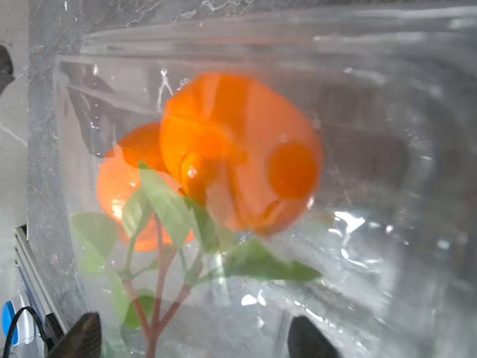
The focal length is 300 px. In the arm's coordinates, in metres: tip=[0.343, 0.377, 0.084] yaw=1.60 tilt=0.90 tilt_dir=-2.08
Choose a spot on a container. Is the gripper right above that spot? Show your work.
Container: at (439, 99)
Where the gripper would land: (304, 269)
Error right in the picture ≈ 0.049 m
Error up in the picture ≈ 0.070 m
Picture right, in the arm's axes = (cos(yaw), sin(yaw)) = (cos(1.60), sin(1.60)) = (-0.029, 1.000)
Picture up, in the arm's axes = (-sin(yaw), cos(yaw)) = (-1.000, -0.029)
Move = error right × picture right + error up × picture up = 0.049 × (-0.029, 1.000) + 0.070 × (-1.000, -0.029) = (-0.071, 0.047) m
New position = tip + move = (0.343, 0.377) + (-0.071, 0.047) = (0.272, 0.424) m
Length of the move = √((-0.071)² + 0.047²) = 0.085 m
Lined up (within 0.02 m)? 0.085 ≥ 0.02, so no
